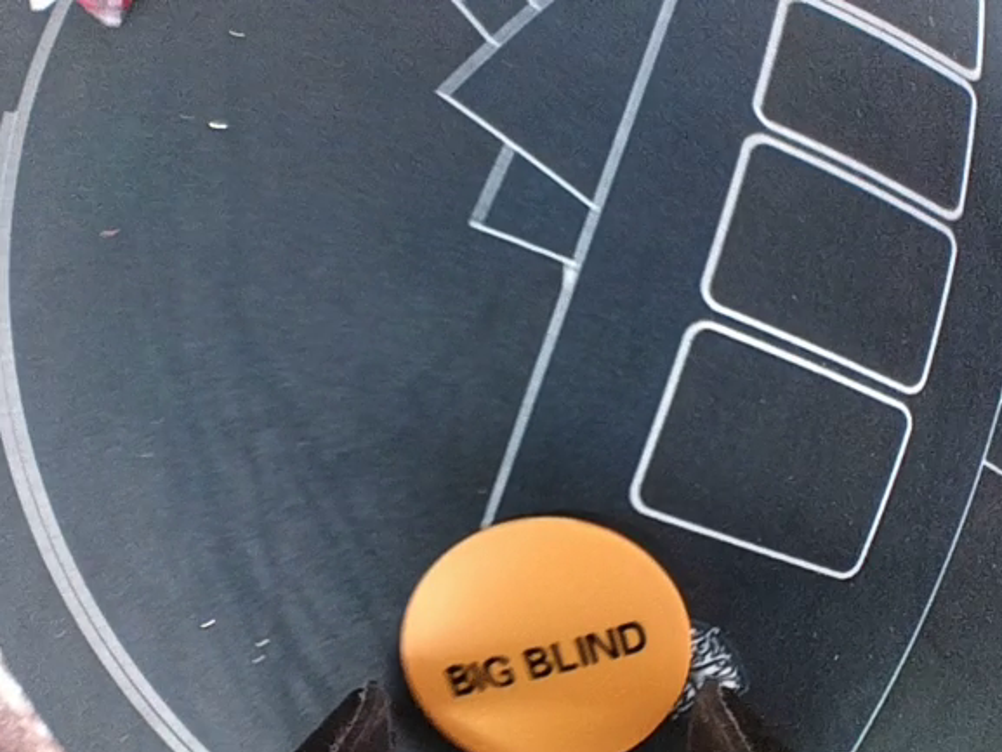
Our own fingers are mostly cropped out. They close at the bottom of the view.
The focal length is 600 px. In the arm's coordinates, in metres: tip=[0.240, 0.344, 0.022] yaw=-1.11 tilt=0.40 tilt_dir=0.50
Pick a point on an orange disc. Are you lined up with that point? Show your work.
Orange disc: at (546, 629)
Spot straight below the gripper: (542, 714)
Offset right in the picture ≈ 0.001 m
Offset up in the picture ≈ 0.017 m
Picture right, in the arm's axes = (cos(yaw), sin(yaw)) = (cos(-1.11), sin(-1.11)) = (0.445, -0.896)
Picture up, in the arm's axes = (-sin(yaw), cos(yaw)) = (0.896, 0.445)
Move = offset right * picture right + offset up * picture up = 0.001 * (0.445, -0.896) + 0.017 * (0.896, 0.445) = (0.016, 0.007) m
Target = tip + move = (0.240, 0.344) + (0.016, 0.007) = (0.256, 0.351) m
Length of the move = sqrt(0.016^2 + 0.007^2) = 0.017 m
Lined up (within 0.02 m)? 0.017 < 0.02, so yes
